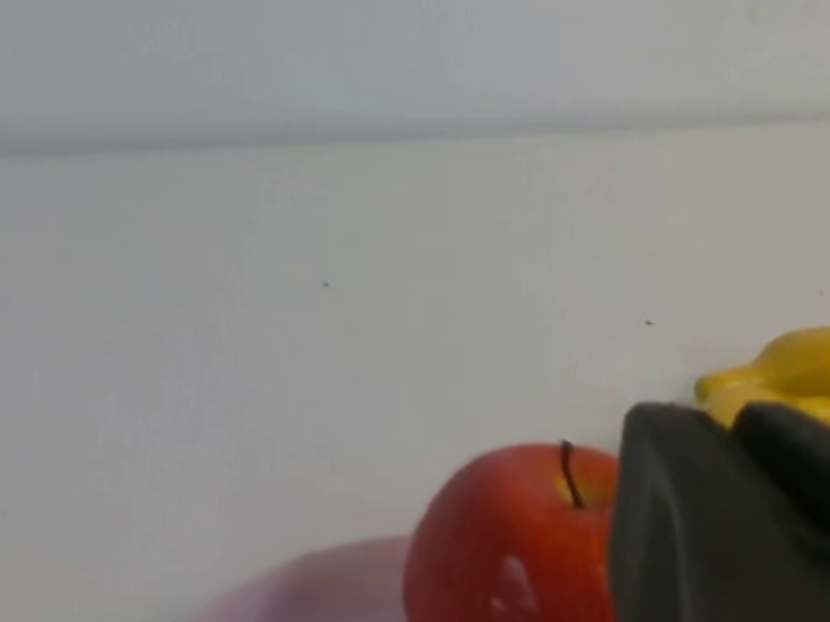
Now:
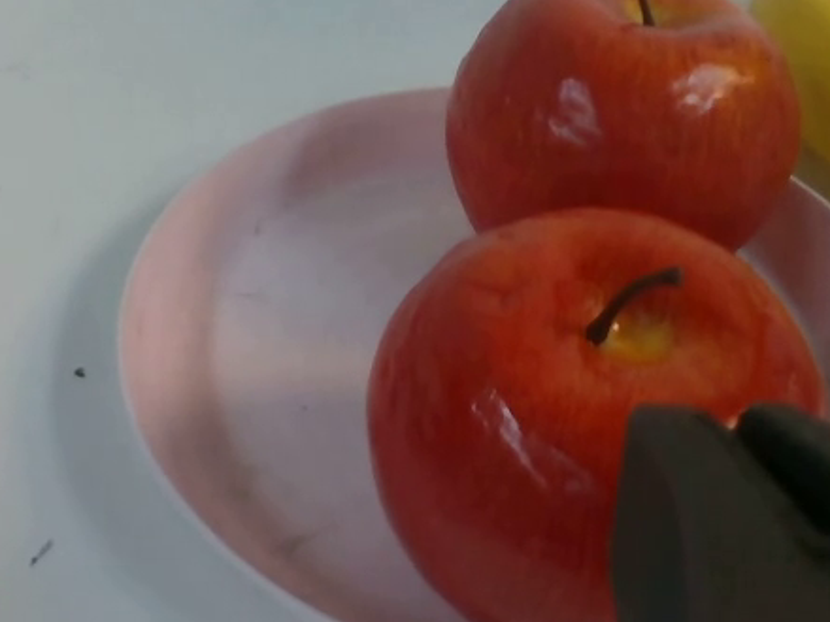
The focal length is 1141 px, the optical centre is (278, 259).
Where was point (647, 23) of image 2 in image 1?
[576, 504]
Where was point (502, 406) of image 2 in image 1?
out of view
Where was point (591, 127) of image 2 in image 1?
[529, 604]
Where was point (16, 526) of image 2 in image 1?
out of view
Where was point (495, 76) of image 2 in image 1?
[442, 550]
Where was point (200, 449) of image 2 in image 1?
out of view
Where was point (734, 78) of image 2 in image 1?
hidden
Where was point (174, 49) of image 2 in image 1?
[157, 490]
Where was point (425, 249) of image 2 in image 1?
out of view
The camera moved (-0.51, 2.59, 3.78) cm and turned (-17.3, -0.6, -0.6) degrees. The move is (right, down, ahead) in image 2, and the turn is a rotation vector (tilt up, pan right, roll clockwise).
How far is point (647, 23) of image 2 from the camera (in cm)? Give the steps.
Match in image 1: (576, 504)
Lens distortion: small
Without the rotation = (576, 504) rotated by (17.3, 0.6, 0.6) degrees = (582, 159)
Shift in y = 159 - 23 = 136 px
Pixels from centre = 159 - 259 = -100 px
Depth = (focal length * move down - pixels from centre * move ahead) / shift = (1141 * 2.59 - (-100) * 3.78) / 136 = (2955.19 - (-378)) / 136 = 3333.19 / 136 = 24.5 cm
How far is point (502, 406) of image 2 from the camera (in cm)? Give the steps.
Match in image 1: out of view, so can't triangulate
Depth by eye ~ 18.4 cm
